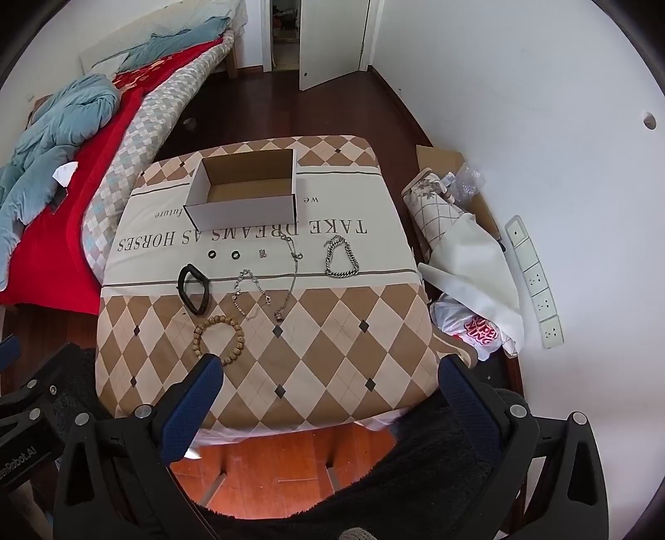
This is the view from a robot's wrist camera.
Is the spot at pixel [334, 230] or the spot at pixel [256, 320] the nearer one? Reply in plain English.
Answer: In the depth comparison of the spot at pixel [334, 230] and the spot at pixel [256, 320], the closer one is the spot at pixel [256, 320].
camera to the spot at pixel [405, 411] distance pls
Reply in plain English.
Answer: The spot at pixel [405, 411] appears at a camera distance of 332 millimeters.
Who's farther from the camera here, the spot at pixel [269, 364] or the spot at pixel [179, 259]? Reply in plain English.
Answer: Comparing the spot at pixel [269, 364] with the spot at pixel [179, 259], the object at greater depth is the spot at pixel [179, 259].
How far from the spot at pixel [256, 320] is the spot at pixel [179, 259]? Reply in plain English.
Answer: Straight-line distance, the spot at pixel [179, 259] to the spot at pixel [256, 320]: 180 millimeters.
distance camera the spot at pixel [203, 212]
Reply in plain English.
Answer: Measured from the camera, the spot at pixel [203, 212] is 360 millimeters away.
